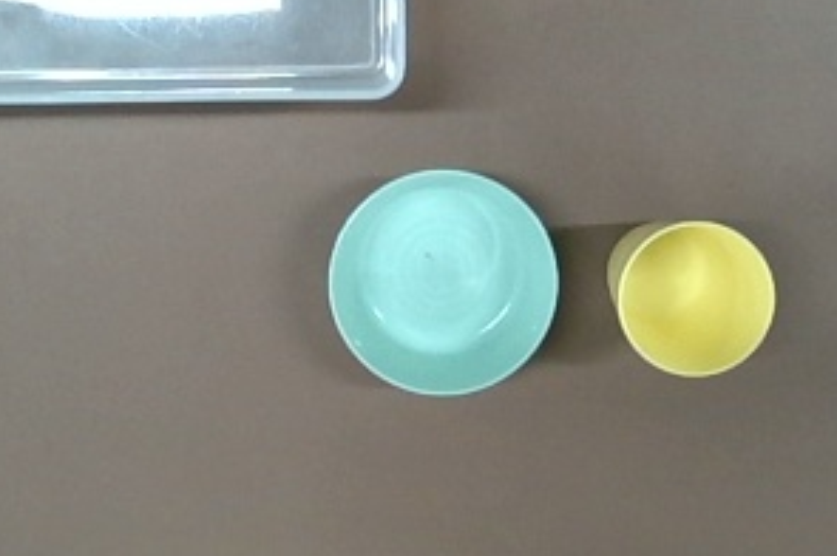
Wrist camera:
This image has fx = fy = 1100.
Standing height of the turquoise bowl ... 21 millimeters
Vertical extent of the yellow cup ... 72 millimeters
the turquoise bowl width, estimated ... 123 millimeters
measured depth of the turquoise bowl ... 619 millimeters
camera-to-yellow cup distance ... 592 millimeters
